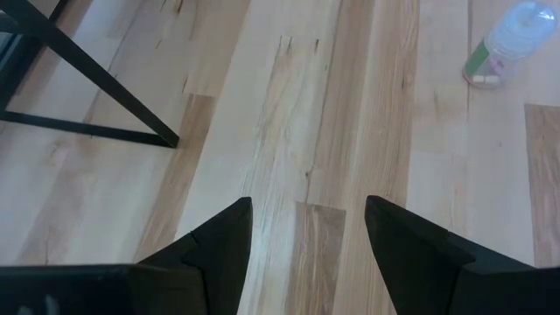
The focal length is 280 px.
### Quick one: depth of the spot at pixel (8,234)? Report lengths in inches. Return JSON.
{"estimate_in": 9.8}

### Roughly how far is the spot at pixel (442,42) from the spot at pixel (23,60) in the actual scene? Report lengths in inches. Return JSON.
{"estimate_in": 17.4}

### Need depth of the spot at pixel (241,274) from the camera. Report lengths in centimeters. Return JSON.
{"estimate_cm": 8.9}

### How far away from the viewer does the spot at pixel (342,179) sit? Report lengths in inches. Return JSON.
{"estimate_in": 9.2}

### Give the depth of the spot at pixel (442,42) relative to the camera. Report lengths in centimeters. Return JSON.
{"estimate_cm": 26.6}

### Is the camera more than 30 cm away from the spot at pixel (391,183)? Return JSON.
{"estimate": false}

